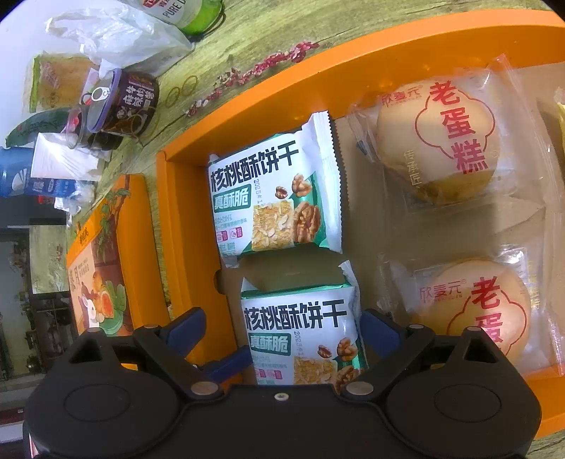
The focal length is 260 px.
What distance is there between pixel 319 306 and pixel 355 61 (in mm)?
144

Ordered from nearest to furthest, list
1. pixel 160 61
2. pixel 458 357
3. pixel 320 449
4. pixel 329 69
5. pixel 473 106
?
pixel 320 449 < pixel 458 357 < pixel 473 106 < pixel 329 69 < pixel 160 61

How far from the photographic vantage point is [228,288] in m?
0.227

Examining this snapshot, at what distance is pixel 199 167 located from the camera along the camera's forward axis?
0.224 m

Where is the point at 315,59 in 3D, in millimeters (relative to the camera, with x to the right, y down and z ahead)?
(19, -111, 127)

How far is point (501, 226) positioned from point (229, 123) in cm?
18.9

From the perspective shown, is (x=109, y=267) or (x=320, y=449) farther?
(x=109, y=267)

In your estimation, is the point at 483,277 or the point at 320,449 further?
the point at 483,277

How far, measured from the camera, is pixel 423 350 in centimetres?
6.9

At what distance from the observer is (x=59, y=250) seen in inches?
32.88

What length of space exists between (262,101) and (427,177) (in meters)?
0.108

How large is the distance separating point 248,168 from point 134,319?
0.225 metres

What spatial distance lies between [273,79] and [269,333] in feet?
0.539

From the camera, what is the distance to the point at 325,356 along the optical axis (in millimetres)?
148

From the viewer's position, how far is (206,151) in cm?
19.8

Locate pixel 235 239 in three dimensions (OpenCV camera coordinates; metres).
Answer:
(-0.033, -0.006, 0.184)

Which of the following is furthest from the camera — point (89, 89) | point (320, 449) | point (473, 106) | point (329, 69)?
point (89, 89)

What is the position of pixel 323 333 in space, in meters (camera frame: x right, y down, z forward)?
(0.024, 0.051, 0.149)

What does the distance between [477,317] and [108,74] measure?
0.454 metres

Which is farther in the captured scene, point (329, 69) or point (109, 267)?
point (109, 267)

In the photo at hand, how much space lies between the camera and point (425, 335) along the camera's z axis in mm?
77

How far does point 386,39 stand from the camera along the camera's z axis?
0.339 feet

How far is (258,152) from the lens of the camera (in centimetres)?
16.9
